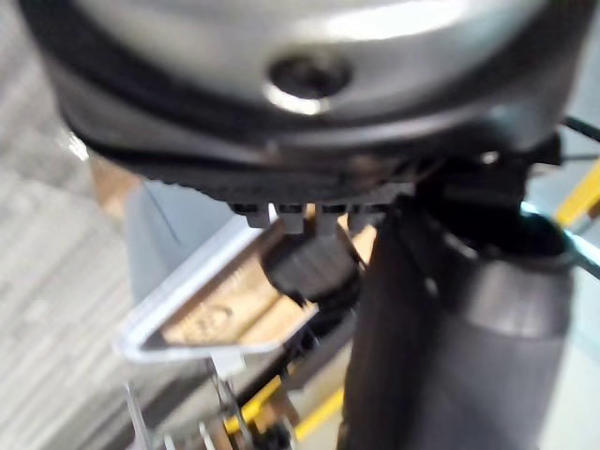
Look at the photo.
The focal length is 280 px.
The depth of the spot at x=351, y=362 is 3in.
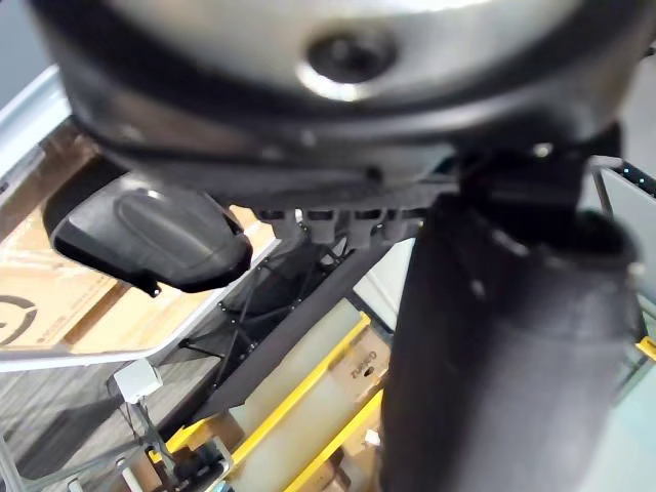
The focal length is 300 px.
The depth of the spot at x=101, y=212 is 12in.
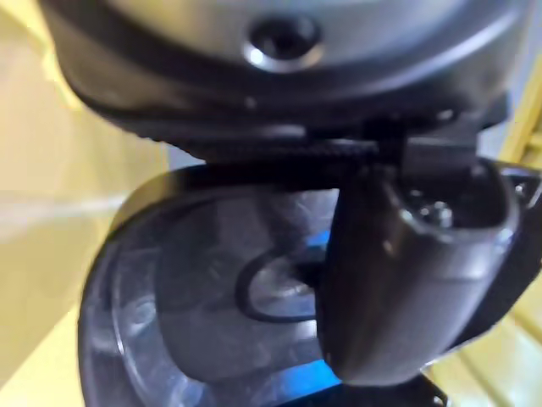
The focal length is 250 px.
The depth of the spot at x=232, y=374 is 5in.
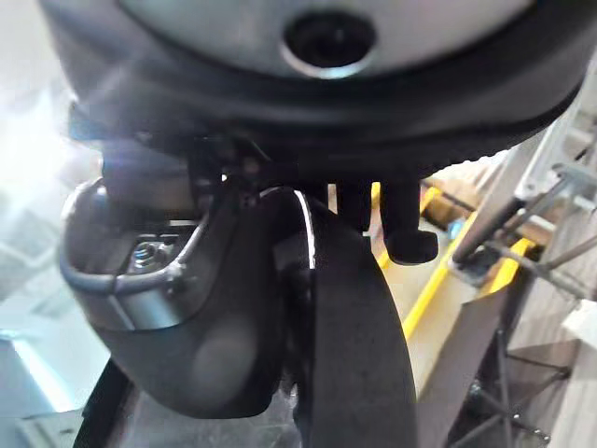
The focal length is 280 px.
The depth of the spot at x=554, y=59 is 2in.
